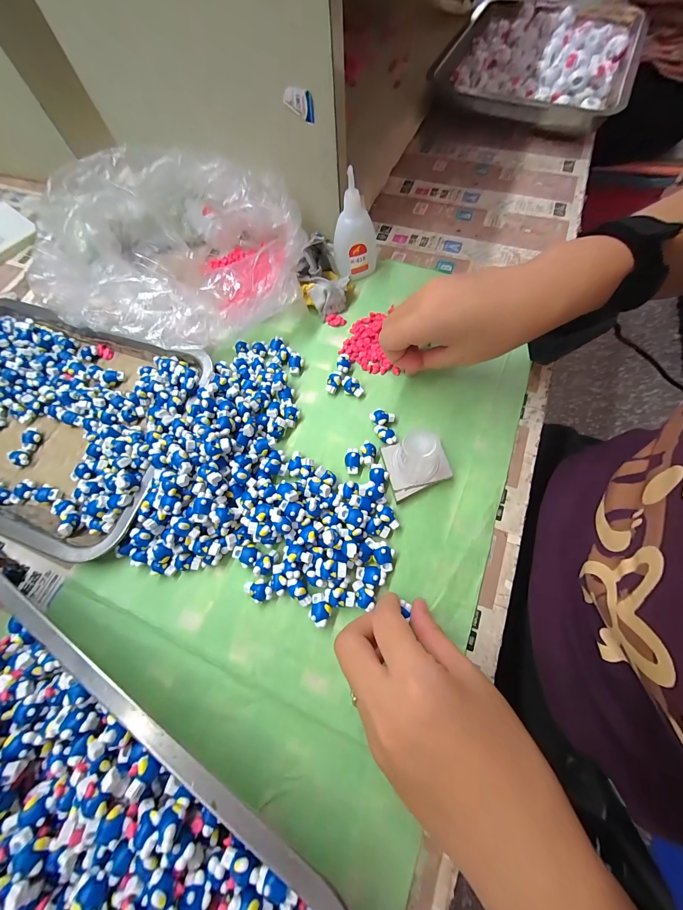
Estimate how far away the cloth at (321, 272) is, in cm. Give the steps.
Opposite edges: (309, 238), (340, 314)
Physical size ≈ 8.8 cm
Size in pixels = √((340 − 309)² + (314 − 238)²) = 82 px
Focal length ≈ 310 px
Distance from the camera = focal length × physical size / size in pixels = 310 × 8.8 / 82 = 33.3 cm
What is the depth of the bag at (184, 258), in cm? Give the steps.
Opposite edges: (34, 244), (305, 242)
Physical size ≈ 27.5 cm
Size in pixels = √((305 − 34)² + (244 − 242)²) = 271 px
Distance from the camera = focal length × physical size / size in pixels = 310 × 27.5 / 271 = 31.5 cm
